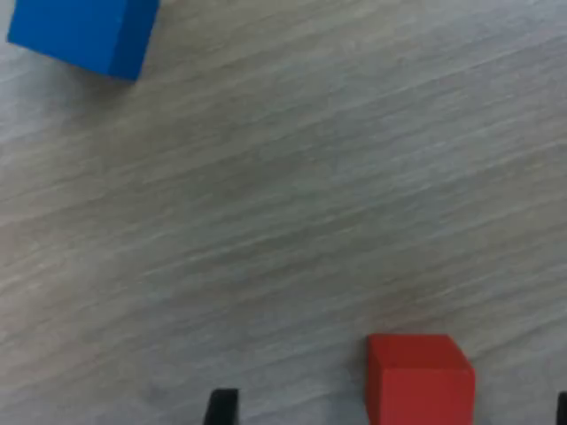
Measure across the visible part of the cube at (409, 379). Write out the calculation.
Actual size ≈ 3.1 cm
Opposite edges: (368, 379), (474, 379)
Apparent size = 474 - 368 = 106 px
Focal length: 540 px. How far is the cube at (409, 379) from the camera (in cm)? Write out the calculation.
Distance = focal length · actual size / apparent size = 540 · 3.1 / 106 = 15.8 cm
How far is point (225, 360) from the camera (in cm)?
17.2
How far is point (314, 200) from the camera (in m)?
0.16
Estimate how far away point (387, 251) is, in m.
0.17
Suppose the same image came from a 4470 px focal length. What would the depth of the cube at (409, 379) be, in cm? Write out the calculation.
Distance = focal length · actual size / apparent size = 4470 · 3.1 / 106 = 130.7 cm
